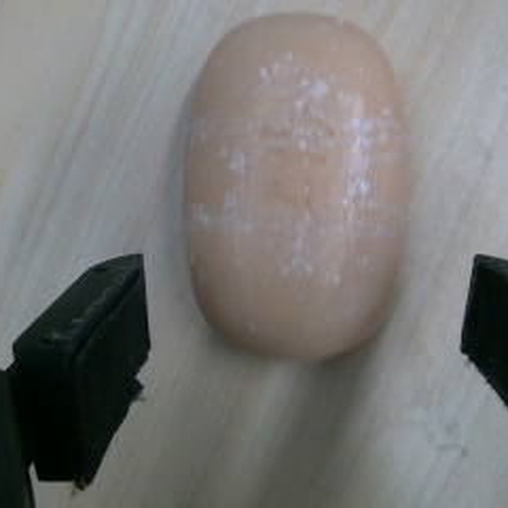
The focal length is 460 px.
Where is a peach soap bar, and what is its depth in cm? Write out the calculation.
Position in the image: (293, 180)
Opposite edges: (186, 180), (407, 192)
Apparent size = sqrt((407 - 186)^2 + (192 - 180)^2) = 221 px
Physical size ≈ 5.7 cm
Distance from the camera = focal length * physical size / apparent size = 460 * 5.7 / 221 = 11.9 cm
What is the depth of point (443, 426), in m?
0.13
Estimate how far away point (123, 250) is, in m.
0.14
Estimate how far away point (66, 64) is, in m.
0.14
